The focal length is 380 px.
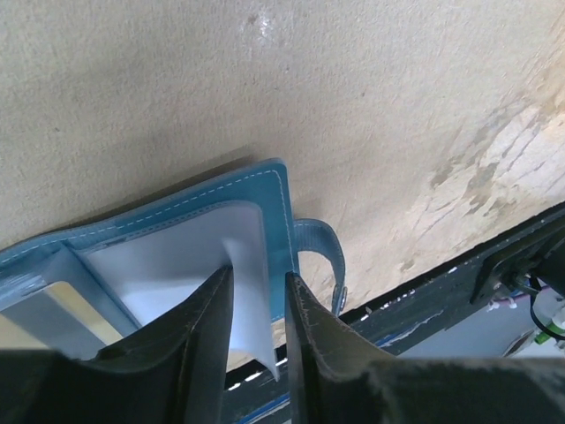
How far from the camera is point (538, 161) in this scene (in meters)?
0.270

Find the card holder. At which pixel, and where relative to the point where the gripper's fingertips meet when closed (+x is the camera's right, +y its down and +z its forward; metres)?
[163,221], offset (-0.029, -0.023, -0.025)

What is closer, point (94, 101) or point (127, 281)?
point (94, 101)

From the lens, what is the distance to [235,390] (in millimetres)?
253

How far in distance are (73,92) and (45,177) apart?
27 mm

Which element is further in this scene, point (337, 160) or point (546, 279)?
point (546, 279)

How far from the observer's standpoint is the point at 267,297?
16.4 cm

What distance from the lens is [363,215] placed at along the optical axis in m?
0.201

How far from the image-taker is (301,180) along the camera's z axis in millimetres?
160

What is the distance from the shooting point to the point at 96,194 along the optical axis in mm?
117

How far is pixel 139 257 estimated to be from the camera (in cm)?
12.9

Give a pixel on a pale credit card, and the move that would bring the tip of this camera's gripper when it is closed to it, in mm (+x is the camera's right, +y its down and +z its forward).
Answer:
(252,291), offset (-3, 8, 10)

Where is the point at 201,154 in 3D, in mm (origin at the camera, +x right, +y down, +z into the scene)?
(-27, -19, 127)

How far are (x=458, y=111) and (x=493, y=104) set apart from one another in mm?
27

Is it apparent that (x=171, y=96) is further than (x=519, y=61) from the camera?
No

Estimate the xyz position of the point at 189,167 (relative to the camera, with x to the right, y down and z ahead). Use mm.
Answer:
(-31, -15, 128)

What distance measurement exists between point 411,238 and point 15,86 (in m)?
0.222

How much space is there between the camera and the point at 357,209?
0.194 meters

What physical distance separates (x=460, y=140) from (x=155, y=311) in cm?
17.2
